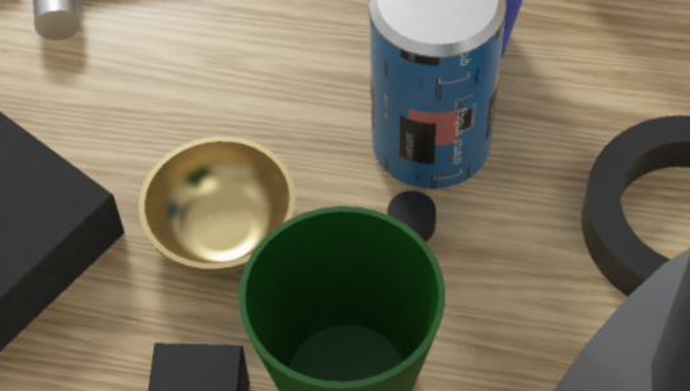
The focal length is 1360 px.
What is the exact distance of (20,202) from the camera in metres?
0.695

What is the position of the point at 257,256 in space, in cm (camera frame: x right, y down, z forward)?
(-4.0, 2.7, 61.5)

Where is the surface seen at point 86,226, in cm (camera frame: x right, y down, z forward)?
(-13.2, 1.6, 69.2)

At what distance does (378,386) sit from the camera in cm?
58.5

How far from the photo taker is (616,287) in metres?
0.702

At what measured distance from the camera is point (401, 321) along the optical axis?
66.4 centimetres

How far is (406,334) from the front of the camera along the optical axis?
664 mm

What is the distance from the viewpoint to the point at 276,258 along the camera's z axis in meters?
0.631

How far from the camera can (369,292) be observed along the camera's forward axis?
668 mm

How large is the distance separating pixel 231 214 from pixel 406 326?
12.6 cm

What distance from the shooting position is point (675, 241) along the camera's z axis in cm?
71.7

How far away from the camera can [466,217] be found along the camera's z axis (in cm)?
72.9

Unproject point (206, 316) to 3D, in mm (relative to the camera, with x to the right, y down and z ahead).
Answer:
(-71, 62, 700)

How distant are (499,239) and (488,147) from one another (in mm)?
51
